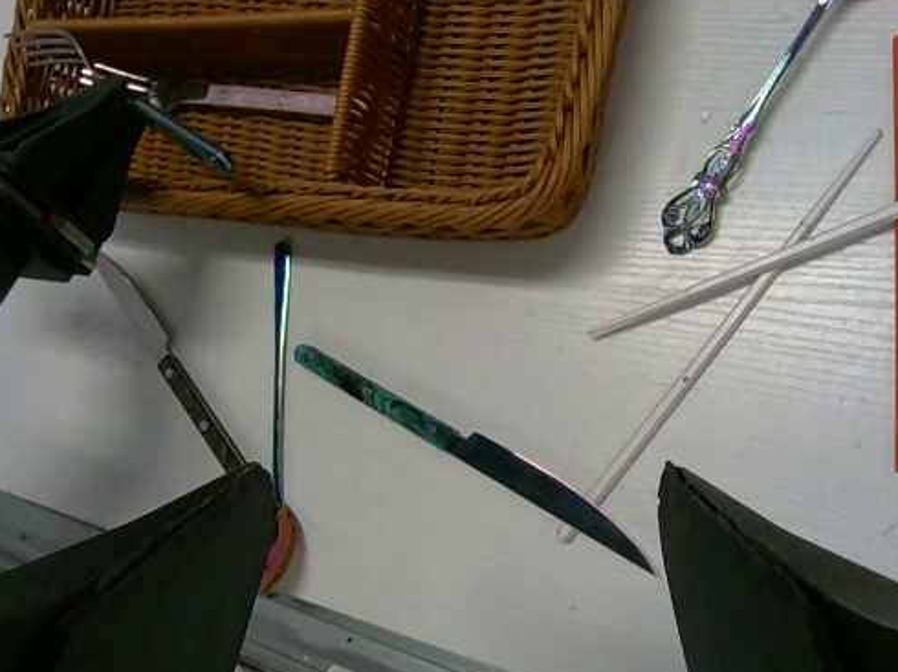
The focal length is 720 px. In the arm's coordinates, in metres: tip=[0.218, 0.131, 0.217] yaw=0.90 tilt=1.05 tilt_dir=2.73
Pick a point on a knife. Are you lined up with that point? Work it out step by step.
Knife: pixel (501, 464)
Going straight down, the gripper lands at: (661, 481)
Offset right in the image ≈ -0.079 m
Offset up in the image ≈ 0.008 m
Image right, in the arm's axes = (cos(yaw), sin(yaw)) = (cos(0.90), sin(0.90)) = (0.622, 0.783)
Image up, in the arm's axes = (-sin(yaw), cos(yaw)) = (-0.783, 0.622)
Move = offset right * image right + offset up * image up = -0.079 * (0.622, 0.783) + 0.008 * (-0.783, 0.622) = (-0.055, -0.057) m
Goal = tip + move = (0.218, 0.131) + (-0.055, -0.057) = (0.163, 0.074) m
Length of the move = sqrt((-0.055)^2 + (-0.057)^2) = 0.079 m
Lined up (within 0.02 m)? 0.079 >= 0.02, so no
